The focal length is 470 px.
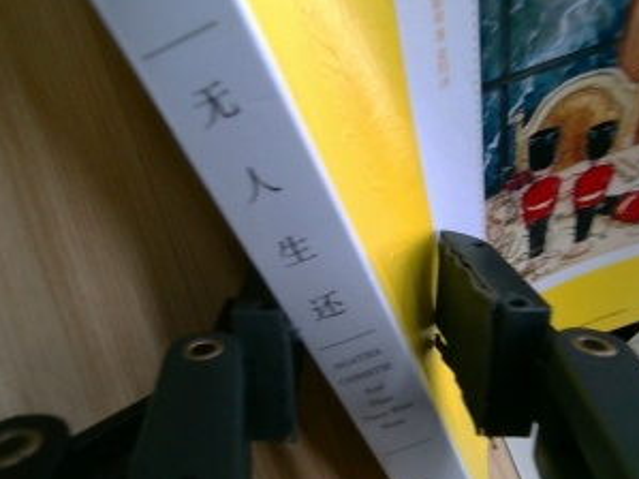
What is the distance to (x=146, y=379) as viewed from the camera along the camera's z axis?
0.290 ft

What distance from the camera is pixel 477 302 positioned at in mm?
76

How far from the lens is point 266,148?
0.203 ft

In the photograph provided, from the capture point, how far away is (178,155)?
114 millimetres

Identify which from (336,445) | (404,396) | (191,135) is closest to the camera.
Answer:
(191,135)

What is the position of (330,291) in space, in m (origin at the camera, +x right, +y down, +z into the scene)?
(0.002, 0.008, 0.073)

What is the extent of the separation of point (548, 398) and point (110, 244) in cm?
8.1

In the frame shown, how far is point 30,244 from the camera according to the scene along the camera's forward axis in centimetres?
8.0

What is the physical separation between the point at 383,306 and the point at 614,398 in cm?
3.4

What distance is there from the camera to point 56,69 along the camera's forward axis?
0.095 meters

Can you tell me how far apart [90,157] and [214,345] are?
0.053 metres

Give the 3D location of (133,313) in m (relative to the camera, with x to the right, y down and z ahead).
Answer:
(-0.036, 0.014, 0.091)

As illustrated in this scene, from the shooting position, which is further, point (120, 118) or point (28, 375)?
point (120, 118)

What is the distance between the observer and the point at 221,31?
0.180ft

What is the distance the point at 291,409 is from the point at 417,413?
3.0 cm

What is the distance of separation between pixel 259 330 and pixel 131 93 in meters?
0.070

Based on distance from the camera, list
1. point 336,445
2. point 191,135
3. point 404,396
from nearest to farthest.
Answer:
point 191,135
point 404,396
point 336,445

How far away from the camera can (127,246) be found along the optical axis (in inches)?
3.71

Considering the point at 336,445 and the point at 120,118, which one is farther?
the point at 336,445

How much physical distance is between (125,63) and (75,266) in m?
0.053

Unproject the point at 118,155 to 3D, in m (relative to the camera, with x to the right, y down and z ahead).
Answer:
(-0.043, -0.018, 0.100)

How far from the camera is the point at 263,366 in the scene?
0.072 metres
